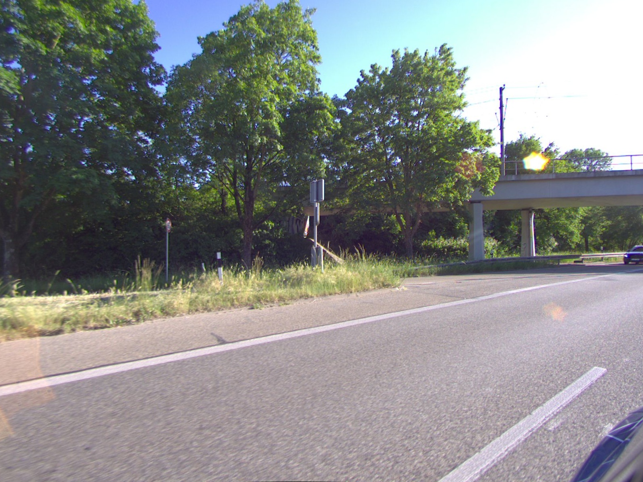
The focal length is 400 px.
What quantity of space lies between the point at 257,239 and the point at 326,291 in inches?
600

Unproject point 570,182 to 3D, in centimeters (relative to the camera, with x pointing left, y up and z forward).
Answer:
(-1776, 405, 2967)

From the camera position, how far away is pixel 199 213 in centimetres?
2582

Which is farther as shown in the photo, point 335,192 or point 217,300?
point 335,192

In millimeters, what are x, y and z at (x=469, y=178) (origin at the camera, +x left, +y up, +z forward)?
(-9418, 3867, 26054)

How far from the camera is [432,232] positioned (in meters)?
41.0

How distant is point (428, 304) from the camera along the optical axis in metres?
9.22

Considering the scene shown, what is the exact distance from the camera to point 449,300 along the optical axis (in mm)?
9940

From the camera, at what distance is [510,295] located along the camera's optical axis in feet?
35.9

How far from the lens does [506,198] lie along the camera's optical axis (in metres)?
31.8

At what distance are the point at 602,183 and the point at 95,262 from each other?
34255 millimetres

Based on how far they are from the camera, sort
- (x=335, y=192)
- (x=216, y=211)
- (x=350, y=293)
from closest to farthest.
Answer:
(x=350, y=293) < (x=335, y=192) < (x=216, y=211)

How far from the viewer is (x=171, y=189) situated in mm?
25345

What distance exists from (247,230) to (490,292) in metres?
14.1

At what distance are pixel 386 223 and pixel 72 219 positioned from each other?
27.5 meters

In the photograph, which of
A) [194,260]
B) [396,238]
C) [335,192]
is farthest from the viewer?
[396,238]

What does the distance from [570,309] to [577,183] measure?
24.9m

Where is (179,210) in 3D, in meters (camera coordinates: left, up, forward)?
(9.06, 1.87, 24.98)

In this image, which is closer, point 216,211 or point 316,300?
point 316,300

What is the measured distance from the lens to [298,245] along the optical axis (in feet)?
90.5

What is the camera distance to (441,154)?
913 inches

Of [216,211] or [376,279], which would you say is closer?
[376,279]

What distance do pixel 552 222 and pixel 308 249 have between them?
3636 centimetres
